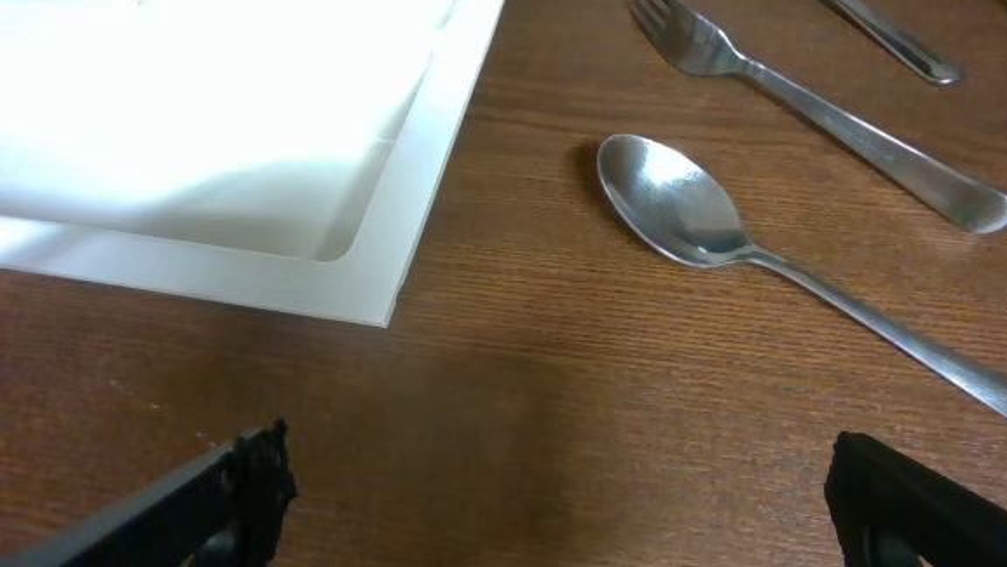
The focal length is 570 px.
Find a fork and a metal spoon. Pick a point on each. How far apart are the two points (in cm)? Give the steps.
Fork: at (685, 35), depth: about 26.7 cm
Metal spoon: at (894, 37), depth: about 27.6 cm
Difference in the image plane: about 10.6 cm
Depth difference = 27.6 - 26.7 = 0.9 cm
Distance = sqrt(difference in the image plane^2 + depth difference^2) = sqrt(10.6^2 + 0.9^2) = 10.6 cm
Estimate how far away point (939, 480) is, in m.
0.073
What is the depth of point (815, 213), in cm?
22.6
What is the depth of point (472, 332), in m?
0.204
